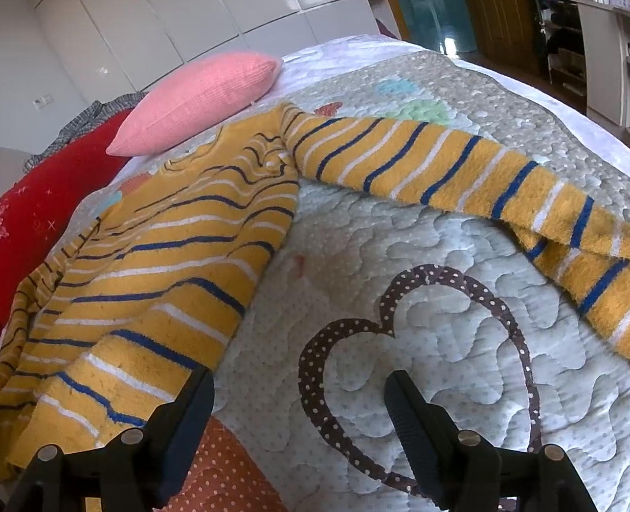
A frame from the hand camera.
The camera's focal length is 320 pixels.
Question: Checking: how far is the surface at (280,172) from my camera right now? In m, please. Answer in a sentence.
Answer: From where the picture was taken, the surface at (280,172) is about 0.278 m away.

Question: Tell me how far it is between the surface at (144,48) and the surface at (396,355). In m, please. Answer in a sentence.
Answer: From the surface at (144,48) to the surface at (396,355) it is 2.389 m.

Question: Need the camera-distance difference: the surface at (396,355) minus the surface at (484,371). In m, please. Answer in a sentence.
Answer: The distance from the camera to the surface at (396,355) minus the distance to the surface at (484,371) comes out to 0.020 m.

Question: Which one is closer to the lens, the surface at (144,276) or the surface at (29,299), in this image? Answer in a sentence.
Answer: Between the surface at (144,276) and the surface at (29,299), the one closer to the camera is the surface at (144,276).

